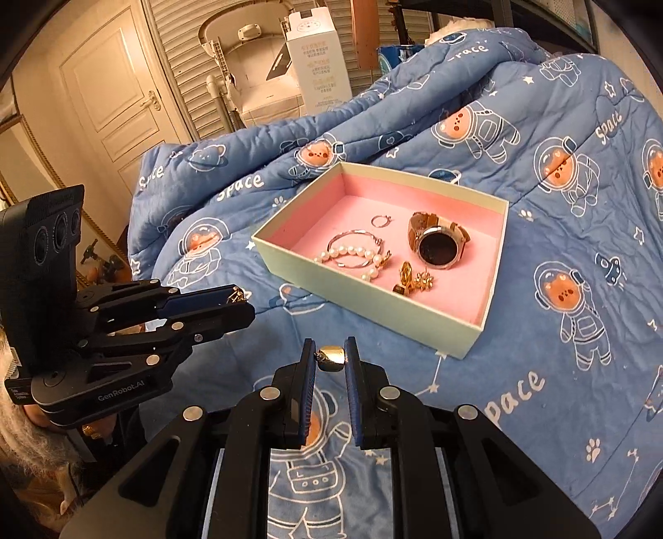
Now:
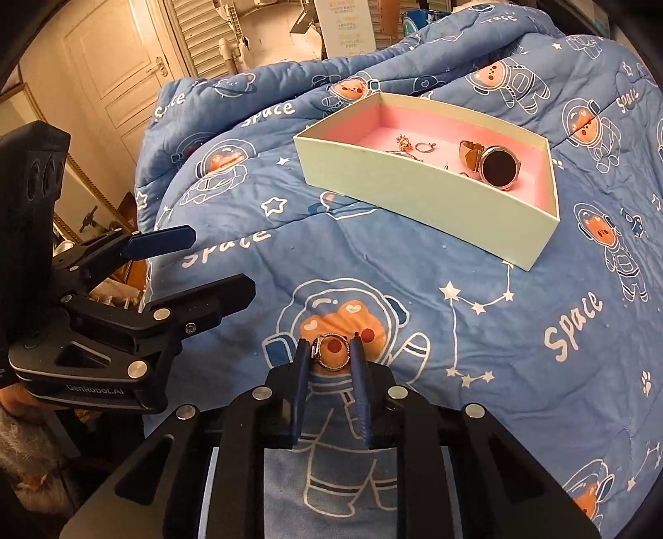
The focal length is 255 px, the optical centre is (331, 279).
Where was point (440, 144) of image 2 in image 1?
[397, 214]
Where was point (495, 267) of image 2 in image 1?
[426, 360]
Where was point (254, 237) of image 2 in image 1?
hidden
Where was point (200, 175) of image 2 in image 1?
[182, 253]
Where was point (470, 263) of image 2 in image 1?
[401, 358]
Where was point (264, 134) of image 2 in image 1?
[237, 211]
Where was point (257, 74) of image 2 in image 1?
[227, 145]
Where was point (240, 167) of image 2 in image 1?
[215, 251]
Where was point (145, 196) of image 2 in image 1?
[138, 263]
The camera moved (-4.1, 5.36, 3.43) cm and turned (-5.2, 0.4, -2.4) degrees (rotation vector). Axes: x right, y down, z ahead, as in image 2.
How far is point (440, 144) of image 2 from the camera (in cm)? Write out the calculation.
Match in image 1: (397, 214)
Lens distortion: too large to triangulate
Estimated depth ≈ 23.4 cm
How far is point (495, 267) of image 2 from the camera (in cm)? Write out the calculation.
Match in image 1: (426, 360)
Lens distortion: too large to triangulate
Estimated depth ≈ 14.1 cm
